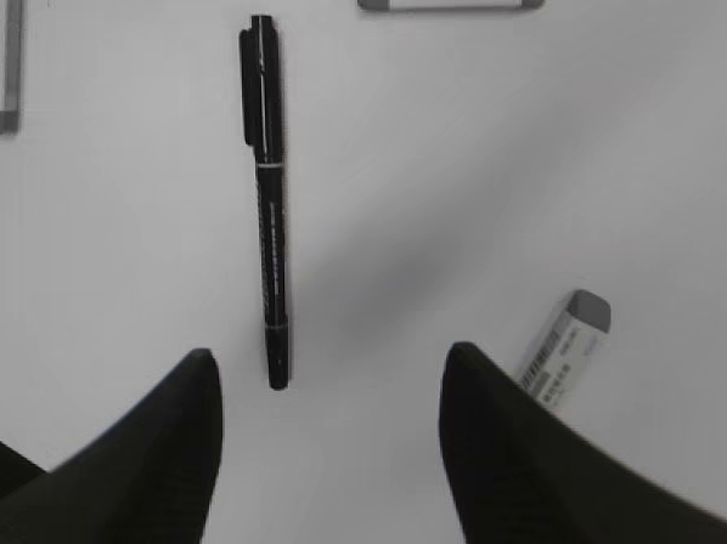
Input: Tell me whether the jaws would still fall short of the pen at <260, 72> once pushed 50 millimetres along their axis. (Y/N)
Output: Y.
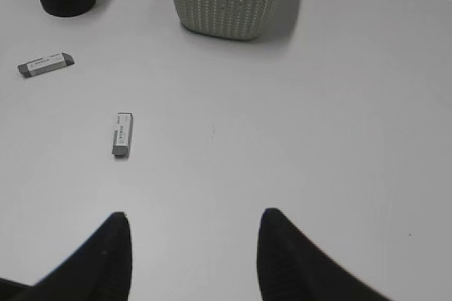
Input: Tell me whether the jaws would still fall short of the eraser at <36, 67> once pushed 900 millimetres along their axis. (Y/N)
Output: N.
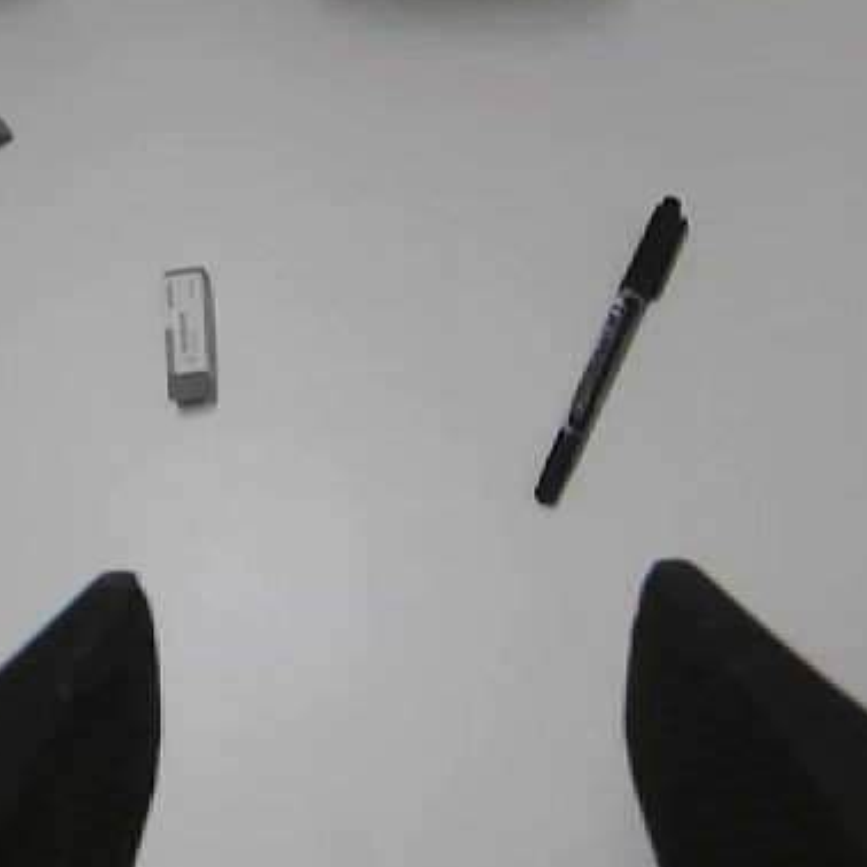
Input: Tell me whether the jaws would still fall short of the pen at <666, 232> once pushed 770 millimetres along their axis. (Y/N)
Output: N.
